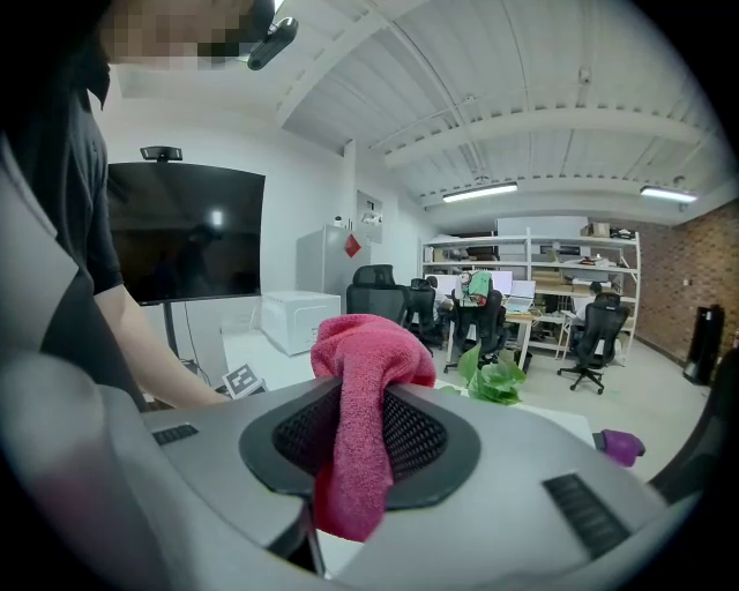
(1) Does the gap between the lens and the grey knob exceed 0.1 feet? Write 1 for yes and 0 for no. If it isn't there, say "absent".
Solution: absent
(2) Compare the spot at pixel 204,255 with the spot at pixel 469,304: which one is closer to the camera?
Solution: the spot at pixel 204,255
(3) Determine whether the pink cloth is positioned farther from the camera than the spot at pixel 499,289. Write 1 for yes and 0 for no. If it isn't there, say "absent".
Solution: 0
